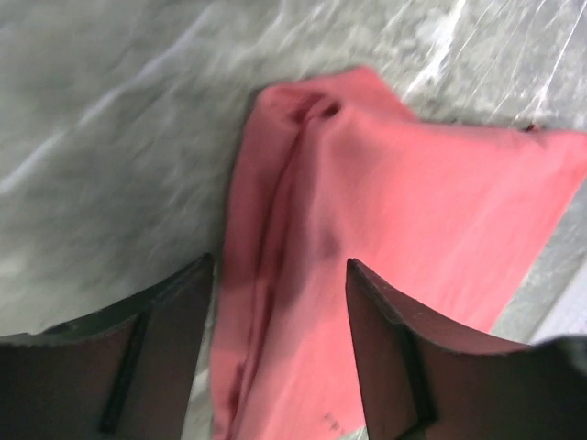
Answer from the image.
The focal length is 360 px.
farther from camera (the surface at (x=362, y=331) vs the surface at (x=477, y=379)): the surface at (x=362, y=331)
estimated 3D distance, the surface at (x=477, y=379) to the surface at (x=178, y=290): 8 cm
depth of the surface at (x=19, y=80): 9 cm
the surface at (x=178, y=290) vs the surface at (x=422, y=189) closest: the surface at (x=178, y=290)
